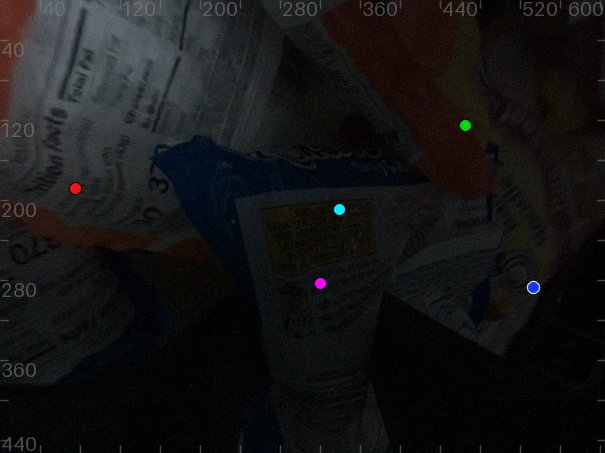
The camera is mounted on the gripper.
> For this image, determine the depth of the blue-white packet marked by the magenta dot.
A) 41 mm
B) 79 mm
B) 79 mm
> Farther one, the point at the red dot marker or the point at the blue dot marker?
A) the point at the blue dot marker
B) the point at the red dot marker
A) the point at the blue dot marker
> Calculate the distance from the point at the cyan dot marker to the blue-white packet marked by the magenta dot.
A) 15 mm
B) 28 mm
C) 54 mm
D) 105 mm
A) 15 mm
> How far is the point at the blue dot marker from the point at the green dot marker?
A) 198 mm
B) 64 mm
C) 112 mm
C) 112 mm
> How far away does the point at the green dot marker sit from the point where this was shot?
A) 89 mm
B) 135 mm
A) 89 mm
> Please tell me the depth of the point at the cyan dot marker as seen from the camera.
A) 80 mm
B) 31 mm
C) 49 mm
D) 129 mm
A) 80 mm
